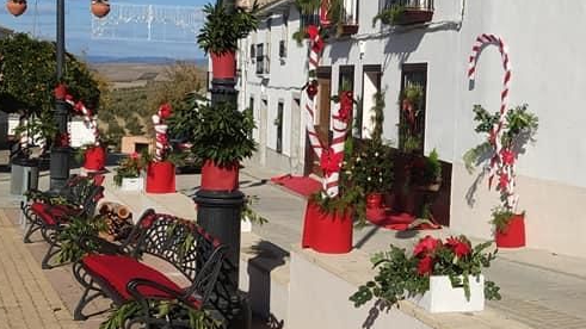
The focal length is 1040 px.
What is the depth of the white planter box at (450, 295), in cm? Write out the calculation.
Endpoints: (417, 300), (485, 299)
Real size ≈ 33.7 cm
Apparent size = √((485 - 417)² + (300 - 299)²) = 68 px
Distance = focal length · real size / apparent size = 1040 · 33.7 / 68 = 515.4 cm
